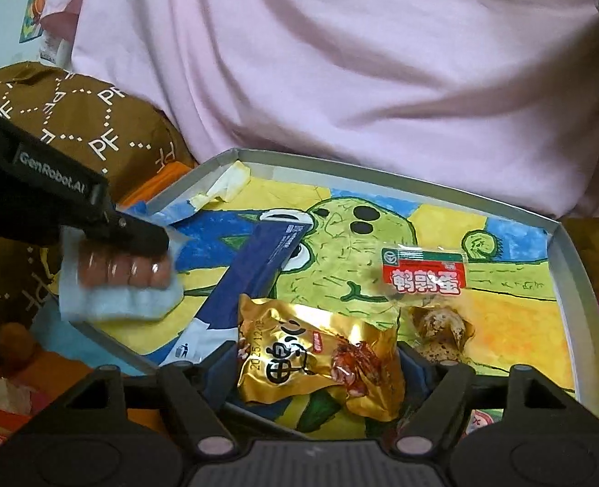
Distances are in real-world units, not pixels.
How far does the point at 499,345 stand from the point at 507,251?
10.9 cm

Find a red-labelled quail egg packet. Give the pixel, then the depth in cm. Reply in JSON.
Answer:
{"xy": [423, 273], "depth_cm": 21.0}

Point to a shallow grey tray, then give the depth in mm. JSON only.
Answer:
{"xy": [587, 296], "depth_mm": 175}

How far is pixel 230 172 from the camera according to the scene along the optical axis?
34.8 centimetres

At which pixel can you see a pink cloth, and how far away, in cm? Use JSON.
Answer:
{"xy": [336, 85], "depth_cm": 33.4}

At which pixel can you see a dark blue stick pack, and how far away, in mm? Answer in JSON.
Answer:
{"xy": [258, 264], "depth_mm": 235}

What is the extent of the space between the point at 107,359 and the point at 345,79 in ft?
1.108

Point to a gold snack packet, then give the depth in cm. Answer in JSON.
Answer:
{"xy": [322, 360], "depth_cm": 12.7}

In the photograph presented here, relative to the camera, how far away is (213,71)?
1.161 ft

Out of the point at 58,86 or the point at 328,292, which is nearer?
the point at 328,292

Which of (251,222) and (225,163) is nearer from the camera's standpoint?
(251,222)

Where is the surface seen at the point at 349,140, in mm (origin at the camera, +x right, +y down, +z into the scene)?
(50, -105, 333)

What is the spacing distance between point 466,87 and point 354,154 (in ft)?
0.468

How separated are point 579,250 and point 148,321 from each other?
335 mm

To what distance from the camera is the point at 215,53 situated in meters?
0.346

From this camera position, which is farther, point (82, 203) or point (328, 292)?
point (328, 292)

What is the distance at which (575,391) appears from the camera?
143 mm

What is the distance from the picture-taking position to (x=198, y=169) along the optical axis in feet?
1.037

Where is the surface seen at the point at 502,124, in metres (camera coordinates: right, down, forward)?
(0.223, -0.137, 0.311)

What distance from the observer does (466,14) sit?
288 millimetres

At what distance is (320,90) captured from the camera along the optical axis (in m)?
0.338

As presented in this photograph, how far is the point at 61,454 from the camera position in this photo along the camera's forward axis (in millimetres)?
42
